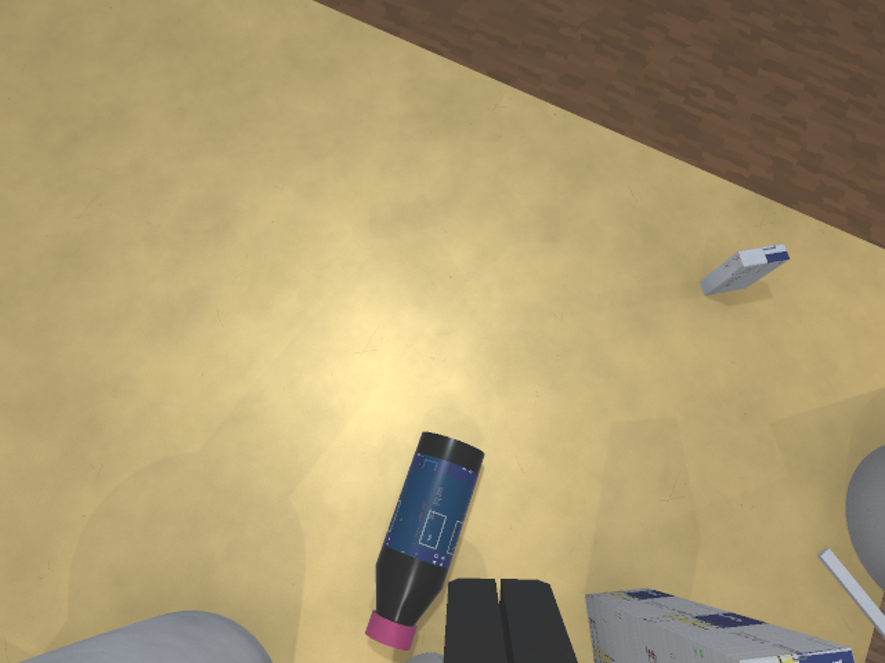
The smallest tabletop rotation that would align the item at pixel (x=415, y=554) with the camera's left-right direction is 71°.
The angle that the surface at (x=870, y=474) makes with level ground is 84°.
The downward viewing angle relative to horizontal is 72°.
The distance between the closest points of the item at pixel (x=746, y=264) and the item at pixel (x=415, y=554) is 22.4 cm.
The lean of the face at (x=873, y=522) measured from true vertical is 4°.
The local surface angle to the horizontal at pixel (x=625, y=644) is 90°.
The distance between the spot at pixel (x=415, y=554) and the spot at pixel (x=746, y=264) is 30.2 cm.
